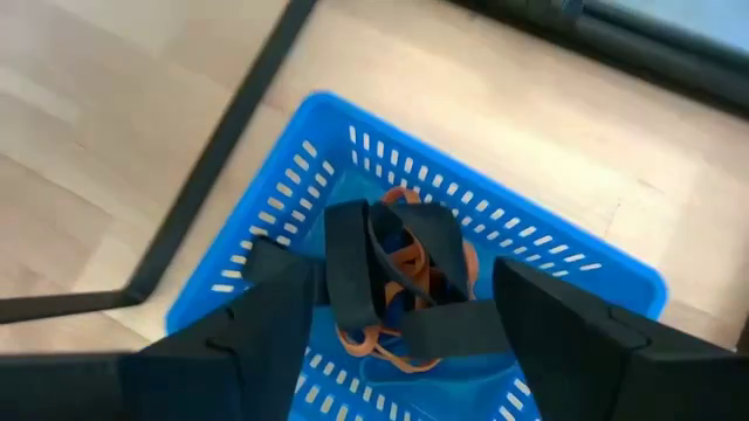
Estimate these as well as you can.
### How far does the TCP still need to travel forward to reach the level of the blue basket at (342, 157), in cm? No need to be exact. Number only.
9

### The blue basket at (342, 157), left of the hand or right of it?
left

